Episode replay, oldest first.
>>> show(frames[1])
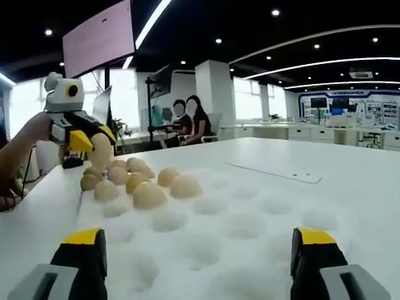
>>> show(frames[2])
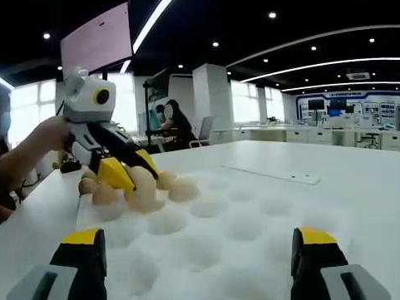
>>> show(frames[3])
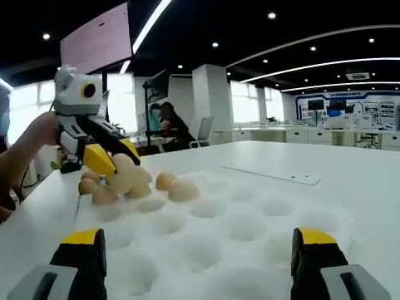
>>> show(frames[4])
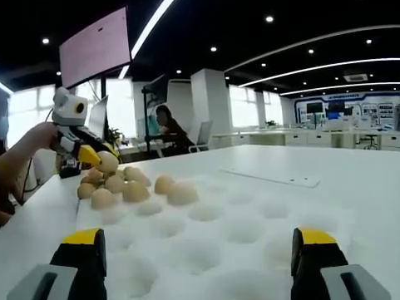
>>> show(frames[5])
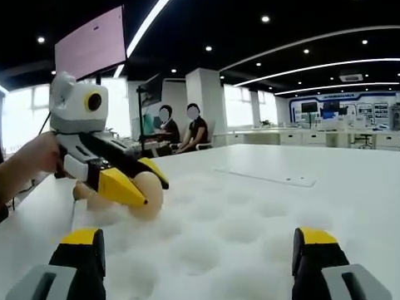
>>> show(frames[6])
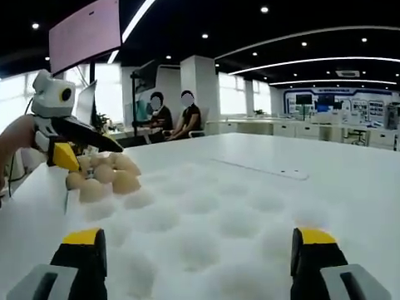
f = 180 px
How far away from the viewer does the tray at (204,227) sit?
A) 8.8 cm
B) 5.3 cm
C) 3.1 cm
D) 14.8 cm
D) 14.8 cm
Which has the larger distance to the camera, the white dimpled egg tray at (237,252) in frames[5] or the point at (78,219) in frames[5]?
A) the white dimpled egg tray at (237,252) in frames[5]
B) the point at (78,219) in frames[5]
B) the point at (78,219) in frames[5]
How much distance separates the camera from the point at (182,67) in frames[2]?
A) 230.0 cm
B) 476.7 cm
B) 476.7 cm
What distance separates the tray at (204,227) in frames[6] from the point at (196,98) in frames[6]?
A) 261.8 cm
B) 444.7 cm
B) 444.7 cm
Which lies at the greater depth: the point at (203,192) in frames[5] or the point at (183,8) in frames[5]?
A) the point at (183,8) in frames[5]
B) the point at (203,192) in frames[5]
A) the point at (183,8) in frames[5]
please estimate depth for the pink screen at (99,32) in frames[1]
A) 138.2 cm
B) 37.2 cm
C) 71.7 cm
C) 71.7 cm
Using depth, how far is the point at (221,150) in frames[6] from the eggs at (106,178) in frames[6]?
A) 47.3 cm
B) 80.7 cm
A) 47.3 cm
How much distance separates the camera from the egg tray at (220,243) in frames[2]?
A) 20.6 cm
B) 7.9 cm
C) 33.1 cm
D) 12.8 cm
D) 12.8 cm
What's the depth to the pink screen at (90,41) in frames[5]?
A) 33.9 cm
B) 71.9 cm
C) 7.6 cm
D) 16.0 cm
B) 71.9 cm
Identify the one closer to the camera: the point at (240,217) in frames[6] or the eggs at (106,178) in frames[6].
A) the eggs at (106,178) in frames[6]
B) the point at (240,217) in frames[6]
B) the point at (240,217) in frames[6]
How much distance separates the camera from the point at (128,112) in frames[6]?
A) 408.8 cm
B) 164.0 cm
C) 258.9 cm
A) 408.8 cm
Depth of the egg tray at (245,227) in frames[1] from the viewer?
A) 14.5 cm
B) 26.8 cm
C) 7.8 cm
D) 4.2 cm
A) 14.5 cm
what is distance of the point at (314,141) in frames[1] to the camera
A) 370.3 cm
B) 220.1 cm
B) 220.1 cm
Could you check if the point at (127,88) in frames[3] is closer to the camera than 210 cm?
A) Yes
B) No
B) No
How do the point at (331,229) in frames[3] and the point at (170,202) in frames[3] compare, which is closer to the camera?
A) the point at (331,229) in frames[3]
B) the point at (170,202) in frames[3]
A) the point at (331,229) in frames[3]
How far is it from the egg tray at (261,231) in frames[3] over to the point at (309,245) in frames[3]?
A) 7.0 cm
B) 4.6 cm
A) 7.0 cm
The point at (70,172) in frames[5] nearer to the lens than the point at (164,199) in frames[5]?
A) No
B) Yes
B) Yes
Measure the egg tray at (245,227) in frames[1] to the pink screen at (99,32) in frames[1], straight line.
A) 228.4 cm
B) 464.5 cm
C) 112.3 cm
C) 112.3 cm
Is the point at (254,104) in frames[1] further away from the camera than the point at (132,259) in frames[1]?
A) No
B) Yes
B) Yes
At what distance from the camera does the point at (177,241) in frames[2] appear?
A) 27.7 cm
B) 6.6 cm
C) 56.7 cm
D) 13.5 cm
D) 13.5 cm
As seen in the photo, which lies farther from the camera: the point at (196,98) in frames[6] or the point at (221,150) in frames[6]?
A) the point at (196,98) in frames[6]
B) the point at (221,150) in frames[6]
A) the point at (196,98) in frames[6]
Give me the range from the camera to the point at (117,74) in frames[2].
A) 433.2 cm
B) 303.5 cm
A) 433.2 cm
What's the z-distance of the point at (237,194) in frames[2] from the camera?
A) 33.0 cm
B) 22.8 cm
B) 22.8 cm
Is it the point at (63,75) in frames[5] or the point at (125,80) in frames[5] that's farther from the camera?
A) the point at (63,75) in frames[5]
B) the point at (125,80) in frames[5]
B) the point at (125,80) in frames[5]
